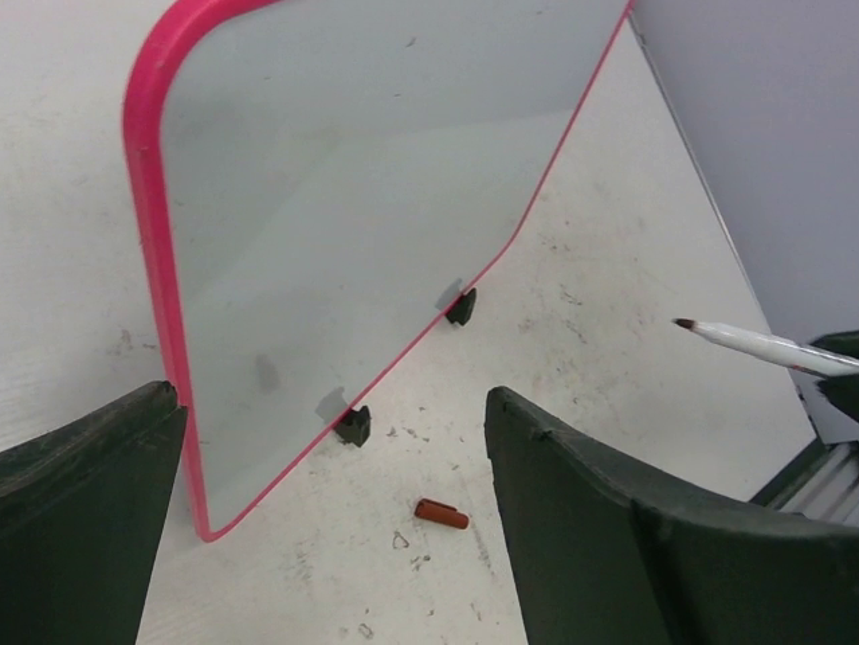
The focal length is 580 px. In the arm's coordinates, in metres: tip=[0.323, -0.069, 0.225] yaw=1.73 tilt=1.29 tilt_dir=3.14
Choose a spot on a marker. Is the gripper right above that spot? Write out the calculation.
Marker: at (777, 350)
Where the gripper would land: (213, 447)
Gap right in the image: about 0.162 m
Gap up in the image: about 0.032 m
Image right, in the arm's axes = (cos(yaw), sin(yaw)) = (cos(1.73), sin(1.73)) = (-0.159, 0.987)
Image up, in the arm's axes = (-sin(yaw), cos(yaw)) = (-0.987, -0.159)
Move = gap right * image right + gap up * image up = 0.162 * (-0.159, 0.987) + 0.032 * (-0.987, -0.159) = (-0.057, 0.155) m
Target = tip + move = (0.323, -0.069) + (-0.057, 0.155) = (0.266, 0.086) m
Length of the move = sqrt((-0.057)^2 + 0.155^2) = 0.165 m
Lined up (within 0.02 m)? 0.165 >= 0.02, so no
